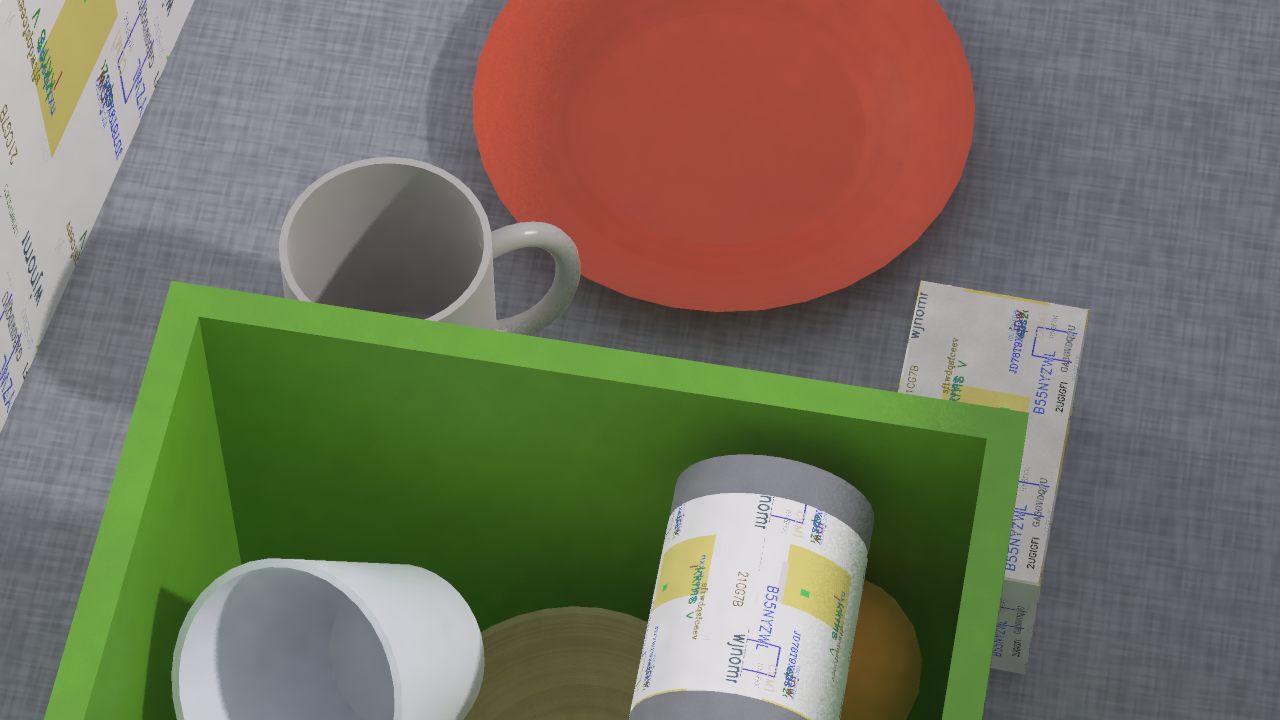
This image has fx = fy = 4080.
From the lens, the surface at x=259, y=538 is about 1.5 m away.
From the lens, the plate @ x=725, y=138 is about 1.7 m away.
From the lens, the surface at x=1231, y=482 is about 1.6 m away.
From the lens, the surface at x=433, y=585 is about 1.4 m away.
